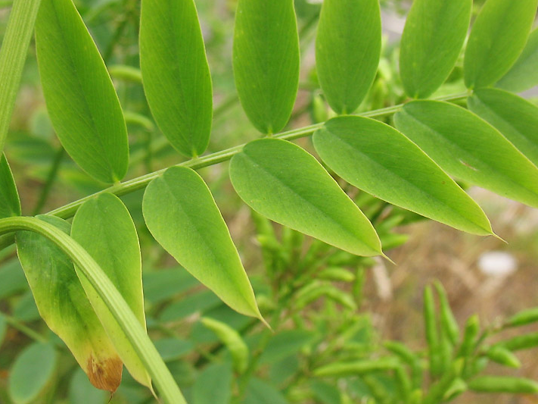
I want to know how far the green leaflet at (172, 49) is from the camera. about 14.6 centimetres
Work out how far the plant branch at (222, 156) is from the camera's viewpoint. about 15.2 centimetres
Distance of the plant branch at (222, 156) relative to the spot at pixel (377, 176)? about 2.8 centimetres
